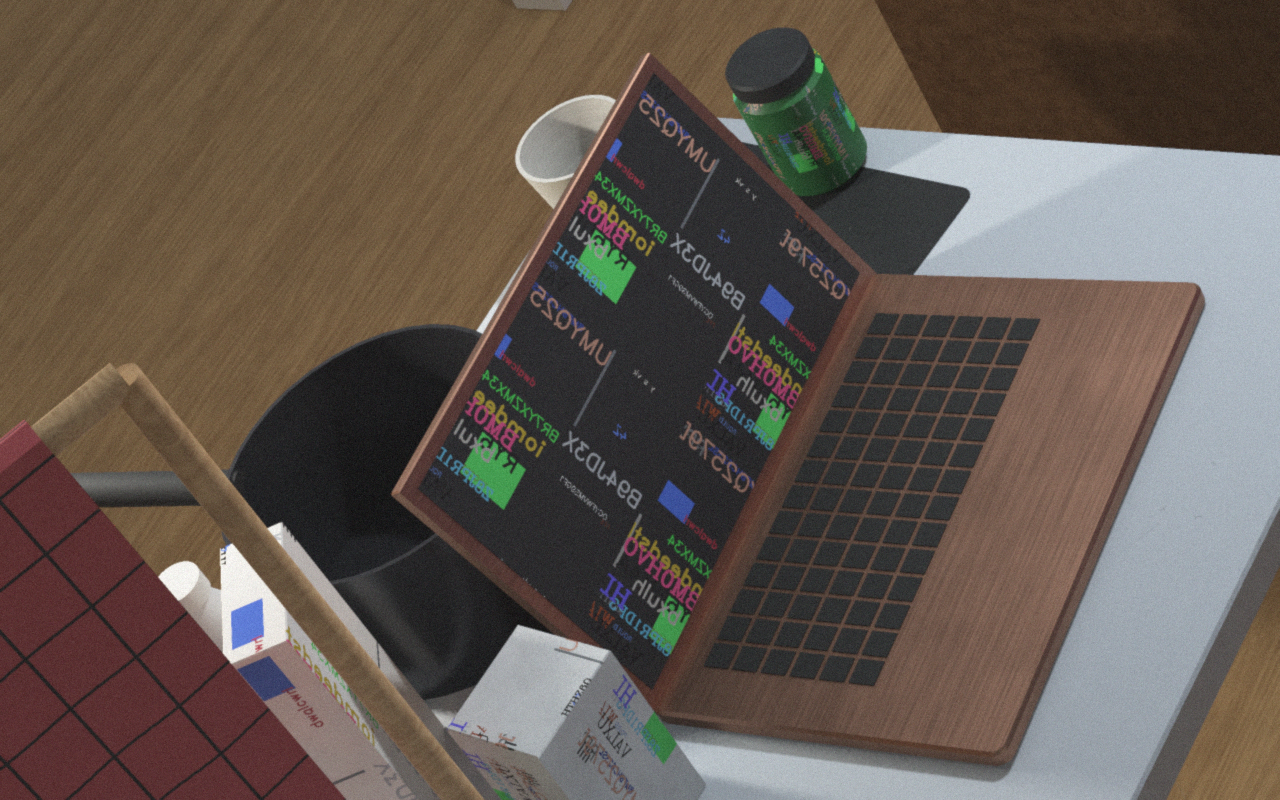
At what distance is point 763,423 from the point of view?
1.845 meters

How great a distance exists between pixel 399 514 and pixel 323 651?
18.31 inches

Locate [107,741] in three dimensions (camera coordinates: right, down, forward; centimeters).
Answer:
(-24.7, 15.8, 146.4)

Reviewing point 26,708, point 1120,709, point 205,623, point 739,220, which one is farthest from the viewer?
point 739,220

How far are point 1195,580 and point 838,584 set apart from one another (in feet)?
0.671

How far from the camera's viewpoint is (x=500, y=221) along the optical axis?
11.721 feet

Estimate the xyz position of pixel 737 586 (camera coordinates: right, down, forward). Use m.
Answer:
(0.055, 0.106, 1.796)

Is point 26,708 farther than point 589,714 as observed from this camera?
No

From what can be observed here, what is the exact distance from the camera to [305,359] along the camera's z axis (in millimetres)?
3559

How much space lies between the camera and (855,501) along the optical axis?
179.9 centimetres

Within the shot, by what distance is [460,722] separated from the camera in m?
1.656

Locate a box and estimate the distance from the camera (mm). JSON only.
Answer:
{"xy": [315, 684], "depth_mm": 1675}

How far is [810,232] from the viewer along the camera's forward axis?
189.7 cm

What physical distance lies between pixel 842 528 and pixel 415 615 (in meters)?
0.249

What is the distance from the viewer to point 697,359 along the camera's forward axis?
5.982 ft

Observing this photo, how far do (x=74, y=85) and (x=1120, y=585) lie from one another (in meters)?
2.731

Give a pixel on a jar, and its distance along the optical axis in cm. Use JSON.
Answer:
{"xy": [795, 111], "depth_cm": 196.0}

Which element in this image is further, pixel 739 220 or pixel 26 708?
pixel 739 220

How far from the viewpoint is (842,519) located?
1794mm
